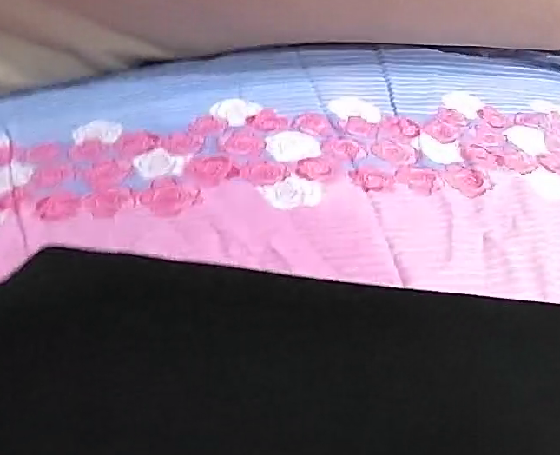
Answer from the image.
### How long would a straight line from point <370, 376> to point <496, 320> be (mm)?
They're about 74 millimetres apart.

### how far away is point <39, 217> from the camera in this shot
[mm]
Point <39, 217> sits about 301 millimetres away.

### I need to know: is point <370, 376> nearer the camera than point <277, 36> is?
yes

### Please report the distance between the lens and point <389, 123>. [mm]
That's 400 millimetres.

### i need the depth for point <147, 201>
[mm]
That's 314 millimetres.

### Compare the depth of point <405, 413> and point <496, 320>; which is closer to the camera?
Point <405, 413>, by the look of it.

